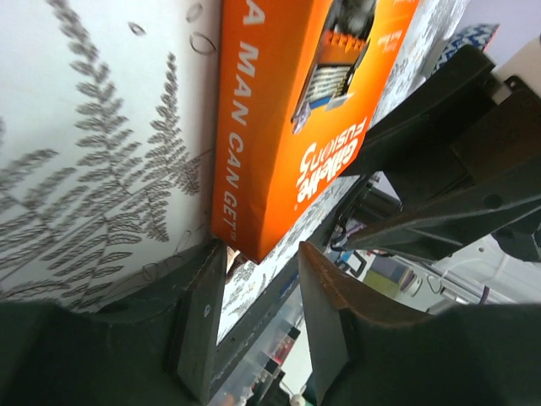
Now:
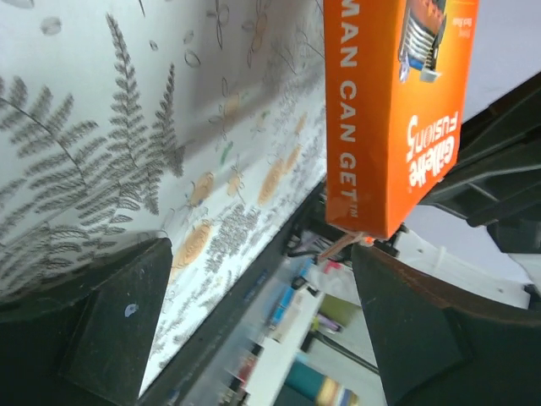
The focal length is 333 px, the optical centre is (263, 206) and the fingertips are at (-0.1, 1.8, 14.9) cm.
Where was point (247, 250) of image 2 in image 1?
[283, 250]
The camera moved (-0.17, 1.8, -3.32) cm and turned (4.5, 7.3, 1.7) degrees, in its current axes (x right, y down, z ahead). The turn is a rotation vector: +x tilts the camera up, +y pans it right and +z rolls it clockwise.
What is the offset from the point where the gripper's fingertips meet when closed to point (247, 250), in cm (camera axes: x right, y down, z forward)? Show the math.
In image 1: (283, 250)
Lens distortion: small
With the camera's turn undone = (283, 250) rotated by (-4.5, -7.3, -1.7) degrees = (242, 277)
Parallax in y = 277 - 250 = 27 px
Pixels from centre = 277 - 206 = 71 px
Depth = (focal length * move down - pixels from centre * move ahead) / parallax = (333 * 1.8 - 71 * (-3.32)) / 27 = (599.4 - (-235.72)) / 27 = 835.12 / 27 = 30.9 cm
Right of the camera = (x - centre x) * depth / focal length = (247 - 263) * 30.9 / 333 = -1.5 cm
Down from the camera = (y - centre y) * depth / focal length = (250 - 206) * 30.9 / 333 = 4.1 cm
Offset = (right, down, depth) - fingertips = (-1.5, 4.1, 30.9) - (-0.1, 1.8, 14.9) = (-1.4, 2.3, 16.0) cm
Would closing now pinch that exact spot? no
